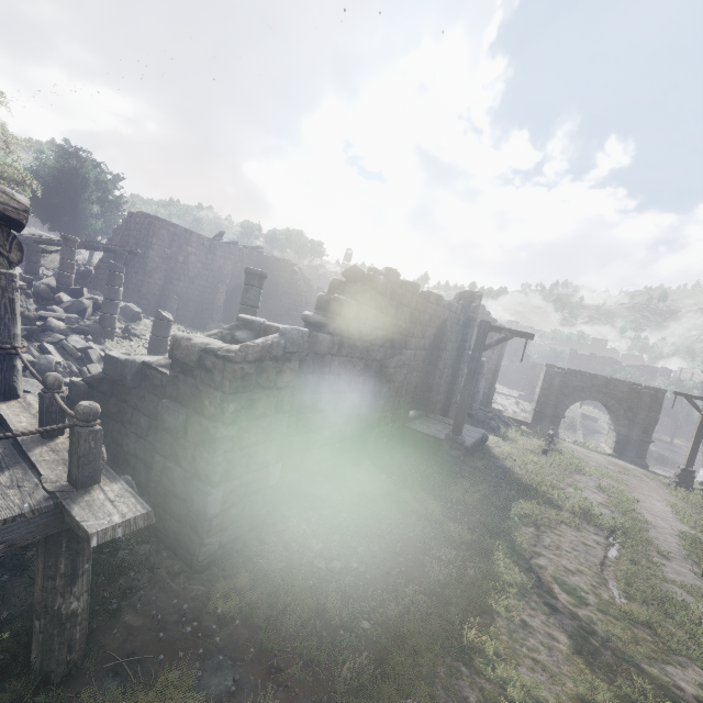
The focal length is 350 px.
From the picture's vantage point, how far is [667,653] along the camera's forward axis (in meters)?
5.25

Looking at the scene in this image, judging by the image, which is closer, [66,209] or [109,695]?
[109,695]

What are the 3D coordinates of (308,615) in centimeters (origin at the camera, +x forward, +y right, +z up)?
(468, -58, -352)

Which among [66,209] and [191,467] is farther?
[66,209]

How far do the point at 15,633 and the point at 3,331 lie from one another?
3359mm

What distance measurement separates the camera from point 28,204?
4363 mm

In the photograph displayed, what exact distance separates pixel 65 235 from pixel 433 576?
17.0 meters

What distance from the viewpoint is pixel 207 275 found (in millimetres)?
26859

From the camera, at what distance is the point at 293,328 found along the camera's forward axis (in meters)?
5.50

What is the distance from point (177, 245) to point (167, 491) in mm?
23153

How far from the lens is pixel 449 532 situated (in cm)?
727

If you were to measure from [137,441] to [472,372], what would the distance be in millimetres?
8655

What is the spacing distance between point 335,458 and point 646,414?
27.1 meters

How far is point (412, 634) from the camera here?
4.61 m

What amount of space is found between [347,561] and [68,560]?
13.1 ft

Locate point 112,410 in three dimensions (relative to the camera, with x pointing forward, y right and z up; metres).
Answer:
(6.80, -4.62, -1.14)

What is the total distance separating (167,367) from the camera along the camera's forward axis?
6.28m

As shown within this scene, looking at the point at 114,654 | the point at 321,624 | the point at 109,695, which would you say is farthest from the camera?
the point at 321,624

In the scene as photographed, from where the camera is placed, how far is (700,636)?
18.9 feet

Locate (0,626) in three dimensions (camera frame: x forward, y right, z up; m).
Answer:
(3.68, -3.68, -2.88)

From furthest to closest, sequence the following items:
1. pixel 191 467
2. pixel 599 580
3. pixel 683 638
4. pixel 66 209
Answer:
pixel 66 209
pixel 599 580
pixel 683 638
pixel 191 467

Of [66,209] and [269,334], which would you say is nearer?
[269,334]

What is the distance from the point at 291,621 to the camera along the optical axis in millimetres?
4543
